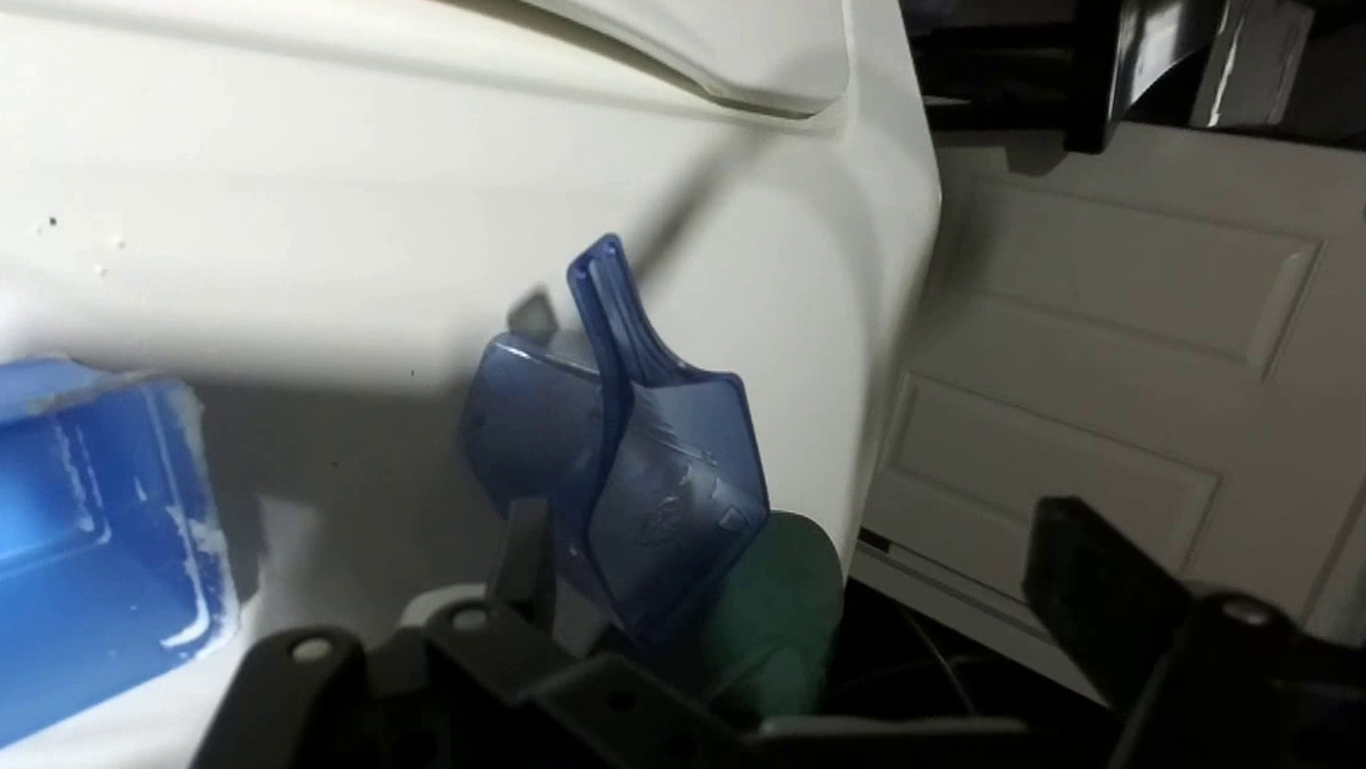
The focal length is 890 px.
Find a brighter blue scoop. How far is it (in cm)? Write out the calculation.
Location: (31, 558)
Edge pixels: (41, 360), (41, 730)
Size in pixels = 730 - 360 = 370 px
Real size ≈ 7.1 cm
Depth = focal length × real size / size in pixels = 890 × 7.1 / 370 = 17.1 cm
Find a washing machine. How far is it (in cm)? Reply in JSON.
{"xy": [274, 220], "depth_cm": 21.3}
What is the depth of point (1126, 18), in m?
1.204
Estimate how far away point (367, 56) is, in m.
0.229
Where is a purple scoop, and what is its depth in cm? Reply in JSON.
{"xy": [678, 488], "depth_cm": 24.1}
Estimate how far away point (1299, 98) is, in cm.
303.6
